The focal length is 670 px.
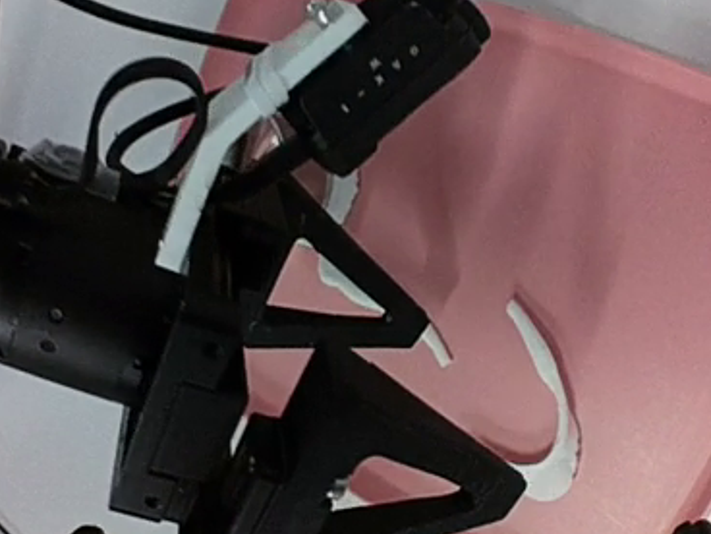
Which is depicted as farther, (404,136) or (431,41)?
(404,136)

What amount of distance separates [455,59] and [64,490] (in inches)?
16.18

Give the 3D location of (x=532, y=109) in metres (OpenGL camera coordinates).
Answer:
(0.072, 0.064, -0.261)

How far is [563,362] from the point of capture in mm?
255

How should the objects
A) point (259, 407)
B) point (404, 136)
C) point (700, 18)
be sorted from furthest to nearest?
point (259, 407), point (404, 136), point (700, 18)

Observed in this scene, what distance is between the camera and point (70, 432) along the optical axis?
1.363 ft

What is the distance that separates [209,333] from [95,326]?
0.114ft

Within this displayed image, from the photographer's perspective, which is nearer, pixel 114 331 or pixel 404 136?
pixel 114 331

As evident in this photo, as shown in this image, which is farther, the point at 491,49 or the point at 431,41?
the point at 491,49

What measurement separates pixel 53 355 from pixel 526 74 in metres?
0.208

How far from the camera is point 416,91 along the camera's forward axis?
0.150m

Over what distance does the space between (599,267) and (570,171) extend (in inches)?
1.58

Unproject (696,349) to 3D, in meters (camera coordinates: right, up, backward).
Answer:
(0.128, -0.032, -0.228)

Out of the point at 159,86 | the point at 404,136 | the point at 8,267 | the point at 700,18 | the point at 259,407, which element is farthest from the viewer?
the point at 159,86

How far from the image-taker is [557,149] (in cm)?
25.6

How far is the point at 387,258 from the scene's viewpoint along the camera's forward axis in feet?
0.965

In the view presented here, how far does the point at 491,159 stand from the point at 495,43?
51mm

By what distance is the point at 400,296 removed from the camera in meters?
0.248

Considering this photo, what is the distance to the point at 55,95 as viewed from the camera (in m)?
0.427

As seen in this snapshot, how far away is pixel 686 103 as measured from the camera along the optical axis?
9.00 inches

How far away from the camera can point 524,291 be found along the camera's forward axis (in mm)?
263

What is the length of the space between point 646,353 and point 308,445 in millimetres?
162

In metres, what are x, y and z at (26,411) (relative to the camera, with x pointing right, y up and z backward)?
(-0.243, -0.107, -0.444)
